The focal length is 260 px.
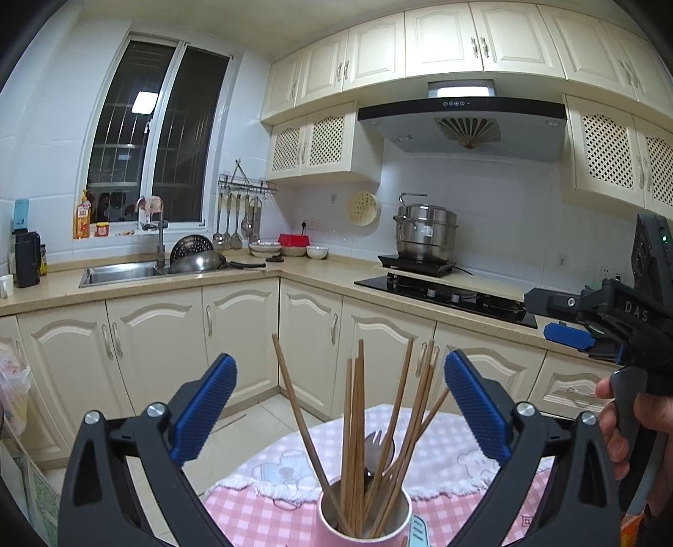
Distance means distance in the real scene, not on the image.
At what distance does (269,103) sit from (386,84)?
3.089ft

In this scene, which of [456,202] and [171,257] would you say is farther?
[456,202]

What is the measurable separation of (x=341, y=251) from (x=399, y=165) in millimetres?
696

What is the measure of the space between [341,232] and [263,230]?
0.58 metres

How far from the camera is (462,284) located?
0.90 metres

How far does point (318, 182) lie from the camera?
170.0 centimetres

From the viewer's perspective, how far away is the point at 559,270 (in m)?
0.94

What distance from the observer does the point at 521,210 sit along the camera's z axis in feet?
3.44

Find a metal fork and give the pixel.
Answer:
(375, 443)

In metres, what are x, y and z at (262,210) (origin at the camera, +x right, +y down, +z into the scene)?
(-0.540, -0.456, 1.805)

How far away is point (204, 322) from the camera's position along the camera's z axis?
3.335ft

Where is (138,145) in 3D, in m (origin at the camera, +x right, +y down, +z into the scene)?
(-1.175, -0.772, 1.075)

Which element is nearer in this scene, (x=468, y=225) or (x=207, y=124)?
(x=468, y=225)

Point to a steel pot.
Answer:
(426, 232)

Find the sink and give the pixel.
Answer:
[122,272]

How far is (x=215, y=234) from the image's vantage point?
1.54m

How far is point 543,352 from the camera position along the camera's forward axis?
59.3cm

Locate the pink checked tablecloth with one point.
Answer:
(261, 513)

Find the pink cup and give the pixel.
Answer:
(365, 517)

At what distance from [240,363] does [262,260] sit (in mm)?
610

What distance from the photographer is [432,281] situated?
3.137ft

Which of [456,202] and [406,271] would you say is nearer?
[406,271]
